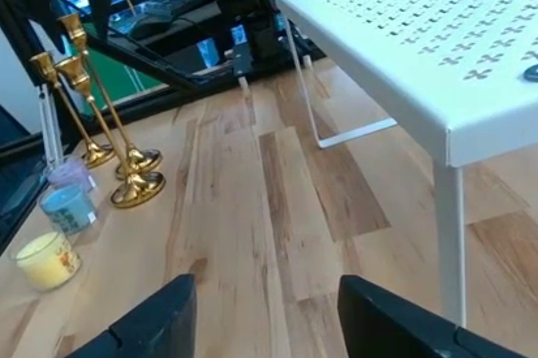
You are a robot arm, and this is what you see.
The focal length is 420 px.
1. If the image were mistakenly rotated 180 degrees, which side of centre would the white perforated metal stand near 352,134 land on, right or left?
left
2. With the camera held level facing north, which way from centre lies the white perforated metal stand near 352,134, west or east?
east
